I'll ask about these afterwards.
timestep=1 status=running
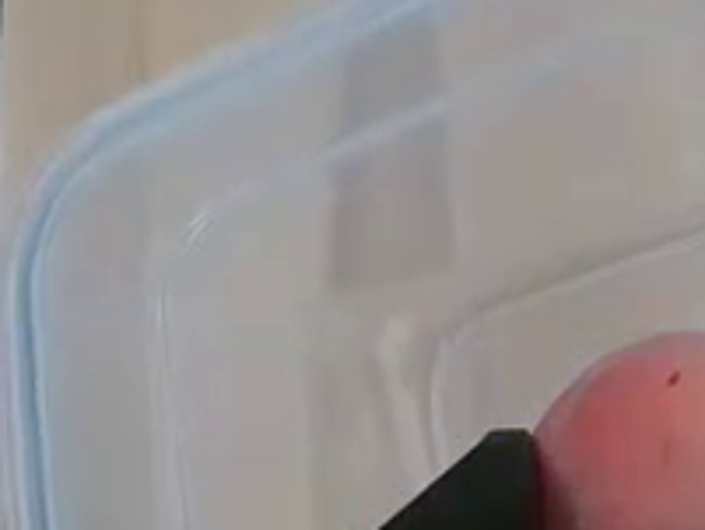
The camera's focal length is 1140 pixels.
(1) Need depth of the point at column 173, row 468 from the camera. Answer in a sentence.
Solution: In this image, the depth of the point at column 173, row 468 is roughly 18.8cm.
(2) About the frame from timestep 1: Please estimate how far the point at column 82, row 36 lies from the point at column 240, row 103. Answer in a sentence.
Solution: Taking depth into account, the point at column 82, row 36 and the point at column 240, row 103 are 16.1cm apart.
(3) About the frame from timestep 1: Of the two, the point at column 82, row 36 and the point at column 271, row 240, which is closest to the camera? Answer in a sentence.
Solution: Between the point at column 271, row 240 and the point at column 82, row 36, the nearer to the camera turns out to be the point at column 271, row 240.
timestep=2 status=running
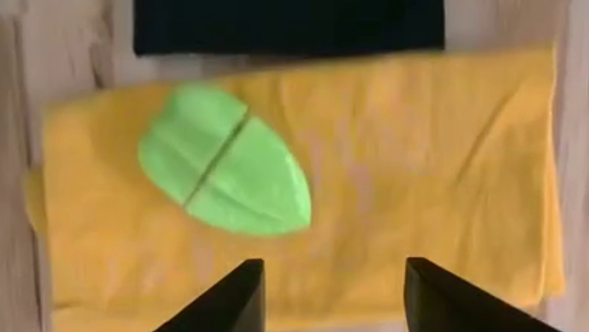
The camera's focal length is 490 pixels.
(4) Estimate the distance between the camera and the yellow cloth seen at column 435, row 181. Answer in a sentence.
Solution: The yellow cloth seen at column 435, row 181 lies at roughly 21.6cm from the camera.
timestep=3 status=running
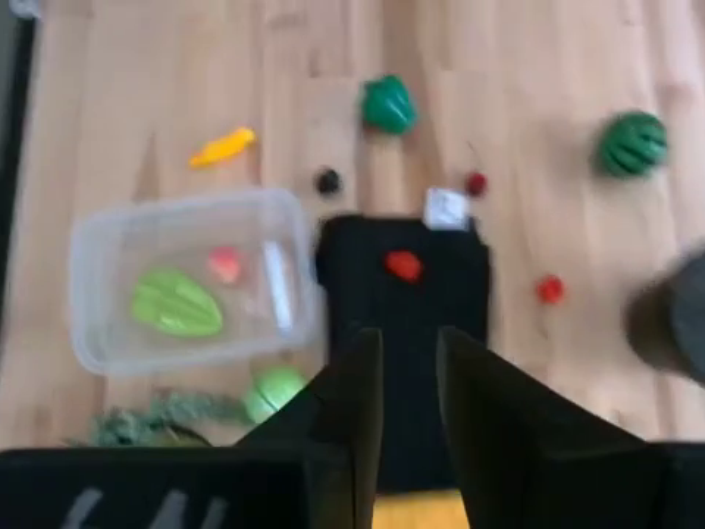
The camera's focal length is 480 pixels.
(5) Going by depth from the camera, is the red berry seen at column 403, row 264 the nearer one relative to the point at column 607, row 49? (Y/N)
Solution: Y
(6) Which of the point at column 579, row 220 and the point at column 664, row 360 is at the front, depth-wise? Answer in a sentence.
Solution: Of the point at column 579, row 220 and the point at column 664, row 360, the lower depth value goes to the point at column 664, row 360.
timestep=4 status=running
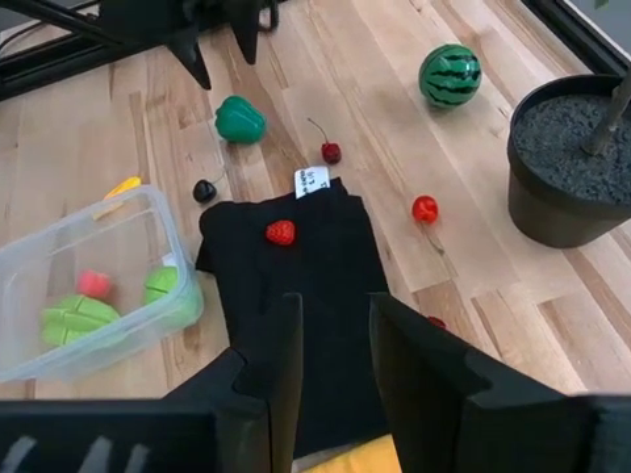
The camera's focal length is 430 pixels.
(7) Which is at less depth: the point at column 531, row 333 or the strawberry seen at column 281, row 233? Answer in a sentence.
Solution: Between the point at column 531, row 333 and the strawberry seen at column 281, row 233, the one closer to the camera is the point at column 531, row 333.
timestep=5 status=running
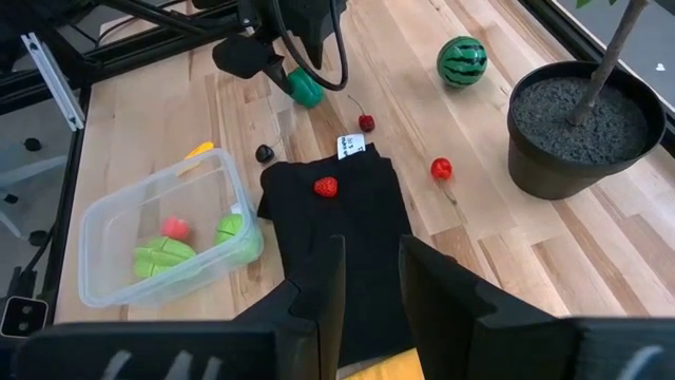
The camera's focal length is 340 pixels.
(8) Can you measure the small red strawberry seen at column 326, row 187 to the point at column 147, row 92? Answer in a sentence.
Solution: A string stretched from the small red strawberry seen at column 326, row 187 to the point at column 147, row 92 would measure 40.0cm.
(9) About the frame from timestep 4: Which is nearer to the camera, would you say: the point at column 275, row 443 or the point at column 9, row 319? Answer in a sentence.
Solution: Out of the point at column 275, row 443 and the point at column 9, row 319, closest to the camera is the point at column 275, row 443.
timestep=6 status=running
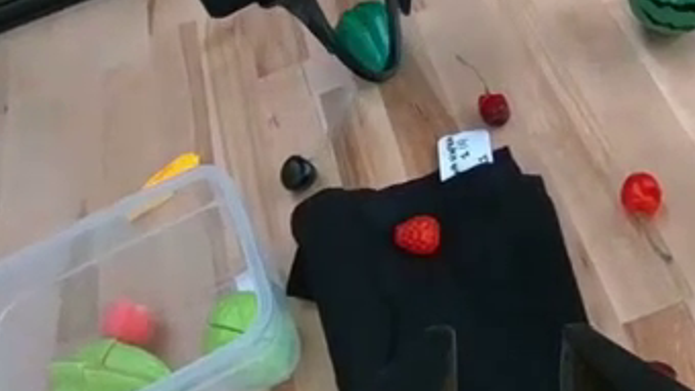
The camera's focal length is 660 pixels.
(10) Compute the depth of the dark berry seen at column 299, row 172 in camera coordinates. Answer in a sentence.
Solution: Measured from the camera, the dark berry seen at column 299, row 172 is 46.2cm away.
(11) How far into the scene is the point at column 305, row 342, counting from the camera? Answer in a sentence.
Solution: Looking through the camera, the point at column 305, row 342 is about 40.5cm away.
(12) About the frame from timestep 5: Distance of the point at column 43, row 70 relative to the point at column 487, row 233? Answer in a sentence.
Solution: Measured point to point, the point at column 487, row 233 and the point at column 43, row 70 are 69.2cm apart.
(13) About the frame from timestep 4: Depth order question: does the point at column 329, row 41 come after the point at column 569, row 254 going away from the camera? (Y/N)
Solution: Y
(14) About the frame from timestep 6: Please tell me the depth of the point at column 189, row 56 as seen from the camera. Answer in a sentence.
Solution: The distance from the camera to the point at column 189, row 56 is 59.0cm.
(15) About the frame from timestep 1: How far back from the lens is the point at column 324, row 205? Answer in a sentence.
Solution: Looking through the camera, the point at column 324, row 205 is about 25.8cm away.
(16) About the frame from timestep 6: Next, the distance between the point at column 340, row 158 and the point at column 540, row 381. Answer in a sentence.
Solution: The straight-line distance between the point at column 340, row 158 and the point at column 540, row 381 is 21.6cm.
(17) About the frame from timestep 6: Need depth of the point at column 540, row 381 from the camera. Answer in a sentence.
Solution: The point at column 540, row 381 appears at a camera distance of 33.4cm.
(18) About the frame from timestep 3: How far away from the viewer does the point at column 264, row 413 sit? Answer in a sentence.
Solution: Measured from the camera, the point at column 264, row 413 is 38.7cm away.
